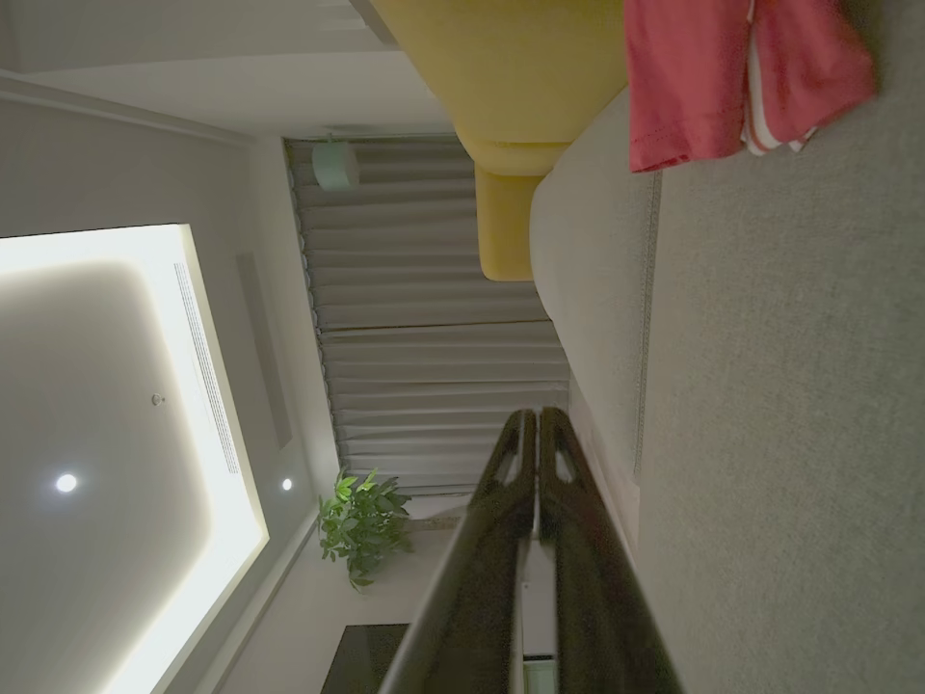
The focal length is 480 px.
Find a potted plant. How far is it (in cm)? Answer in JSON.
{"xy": [362, 536], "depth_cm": 314.4}
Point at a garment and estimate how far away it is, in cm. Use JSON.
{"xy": [748, 68], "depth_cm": 17.6}
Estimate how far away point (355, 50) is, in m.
1.467
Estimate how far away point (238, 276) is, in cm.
297.6
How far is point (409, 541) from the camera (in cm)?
357.9
